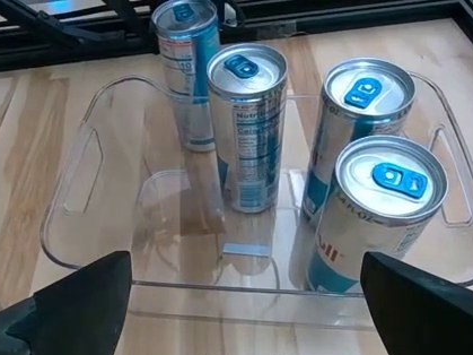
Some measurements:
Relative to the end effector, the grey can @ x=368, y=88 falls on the right.
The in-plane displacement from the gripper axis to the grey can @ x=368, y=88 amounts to 3.2 inches to the right and 1.7 inches up.
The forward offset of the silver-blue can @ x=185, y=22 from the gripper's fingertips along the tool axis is 8.6 inches.
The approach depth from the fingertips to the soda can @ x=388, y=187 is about 2.9 inches.
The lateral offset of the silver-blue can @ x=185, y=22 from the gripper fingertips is 1.2 inches to the left.
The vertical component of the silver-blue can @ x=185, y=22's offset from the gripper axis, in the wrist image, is 3.5 inches up.
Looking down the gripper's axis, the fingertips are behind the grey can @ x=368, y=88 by 5.2 inches.
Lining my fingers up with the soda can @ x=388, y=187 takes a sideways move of 2.9 inches to the right.
